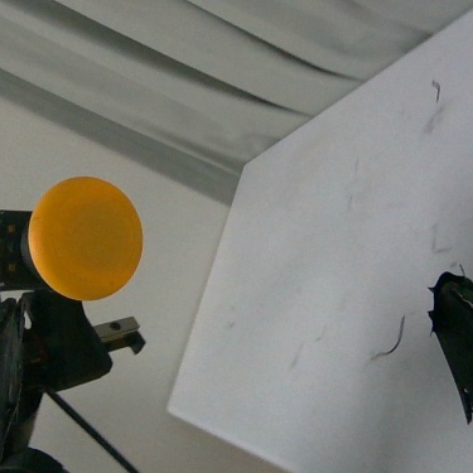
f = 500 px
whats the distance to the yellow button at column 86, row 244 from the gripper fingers 2.1 inches
